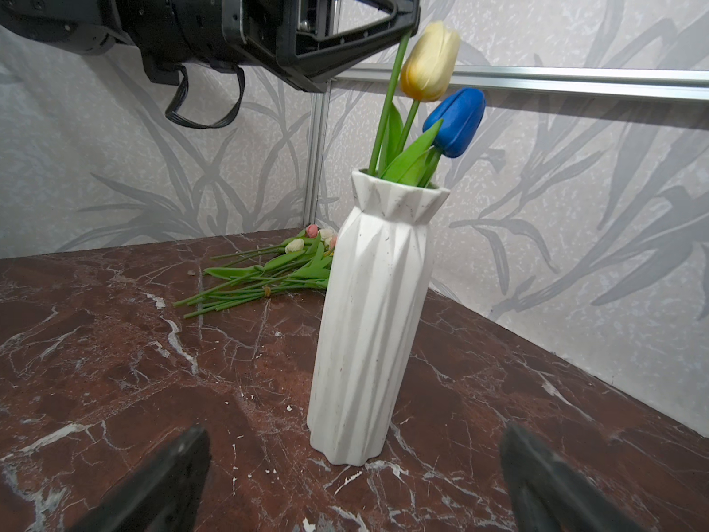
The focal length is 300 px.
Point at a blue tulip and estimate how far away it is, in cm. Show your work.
Position in the image: (461, 107)
Opposite edges: (441, 103), (474, 134)
Size in the image = √((474 − 441)² + (134 − 103)²) = 45 px
Real size ≈ 3.0 cm
Distance = focal length × real size / size in the image = 300 × 3.0 / 45 = 20.0 cm
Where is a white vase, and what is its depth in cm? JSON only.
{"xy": [381, 267], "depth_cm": 20.5}
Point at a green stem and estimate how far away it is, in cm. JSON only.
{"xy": [372, 165], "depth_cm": 20.9}
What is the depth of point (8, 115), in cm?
47.9
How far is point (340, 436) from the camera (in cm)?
26.1
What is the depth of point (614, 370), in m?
0.488
